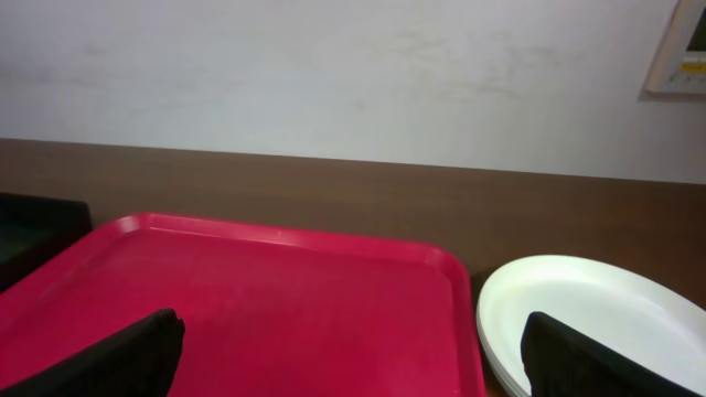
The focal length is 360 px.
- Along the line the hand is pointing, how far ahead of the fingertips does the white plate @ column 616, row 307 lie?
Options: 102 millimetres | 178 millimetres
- 178 millimetres
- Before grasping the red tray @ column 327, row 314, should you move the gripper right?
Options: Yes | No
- No
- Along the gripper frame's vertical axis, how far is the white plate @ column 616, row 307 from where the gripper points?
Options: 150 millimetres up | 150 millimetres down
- 150 millimetres down
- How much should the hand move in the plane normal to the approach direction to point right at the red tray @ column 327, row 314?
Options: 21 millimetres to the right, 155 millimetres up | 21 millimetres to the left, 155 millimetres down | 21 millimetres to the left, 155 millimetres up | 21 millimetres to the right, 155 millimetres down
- 21 millimetres to the left, 155 millimetres down
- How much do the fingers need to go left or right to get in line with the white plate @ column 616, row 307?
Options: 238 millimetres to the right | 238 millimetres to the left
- 238 millimetres to the right
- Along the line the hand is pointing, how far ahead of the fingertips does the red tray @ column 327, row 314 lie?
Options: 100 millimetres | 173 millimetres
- 173 millimetres
